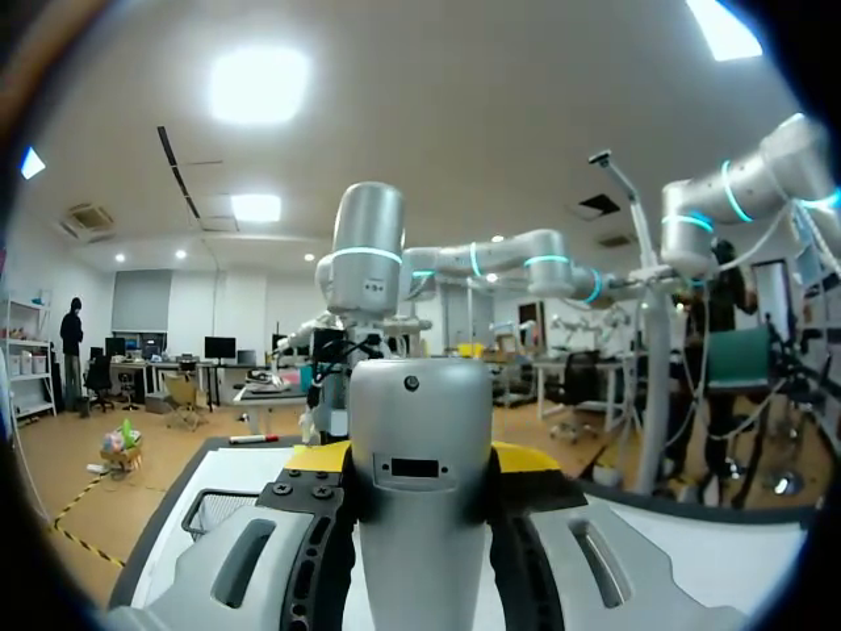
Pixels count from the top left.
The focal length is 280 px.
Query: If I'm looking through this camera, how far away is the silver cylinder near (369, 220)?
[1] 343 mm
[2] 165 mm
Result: 1
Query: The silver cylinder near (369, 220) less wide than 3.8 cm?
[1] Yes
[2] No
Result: 2
